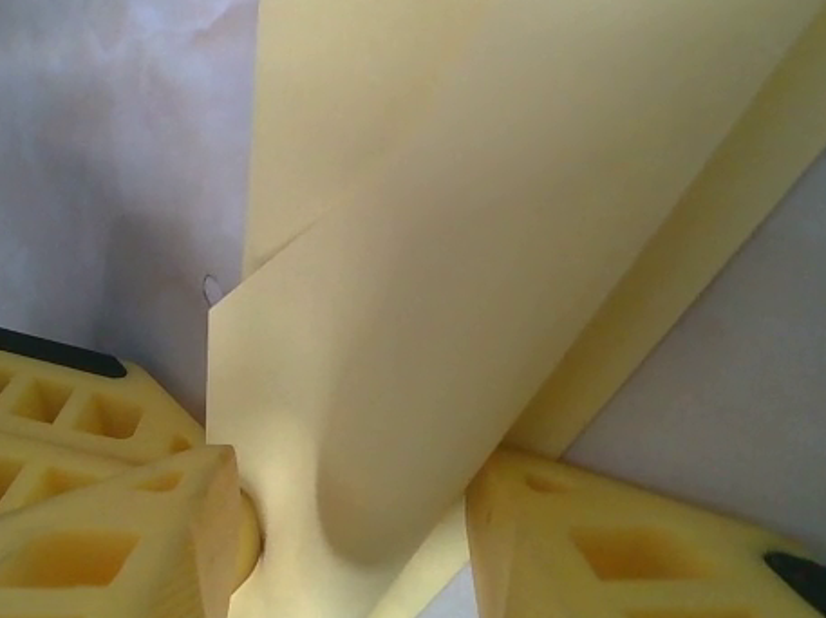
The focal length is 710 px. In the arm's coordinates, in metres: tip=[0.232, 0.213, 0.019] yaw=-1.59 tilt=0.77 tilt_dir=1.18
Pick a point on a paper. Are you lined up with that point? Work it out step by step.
Paper: at (501, 188)
Spot straight below the gripper: (359, 482)
Gap right in the picture ≈ 0.019 m
Gap up in the picture ≈ 0.041 m
Picture right, in the arm's axes = (cos(yaw), sin(yaw)) = (cos(-1.59), sin(-1.59)) = (-0.019, -1.000)
Picture up, in the arm's axes = (-sin(yaw), cos(yaw)) = (1.000, -0.019)
Move = gap right × picture right + gap up × picture up = 0.019 × (-0.019, -1.000) + 0.041 × (1.000, -0.019) = (0.041, -0.020) m
Target = tip + move = (0.232, 0.213) + (0.041, -0.020) = (0.273, 0.193) m
Length of the move = √(0.041² + (-0.020)²) = 0.046 m
Lined up (within 0.02 m)? 0.046 ≥ 0.02, so no
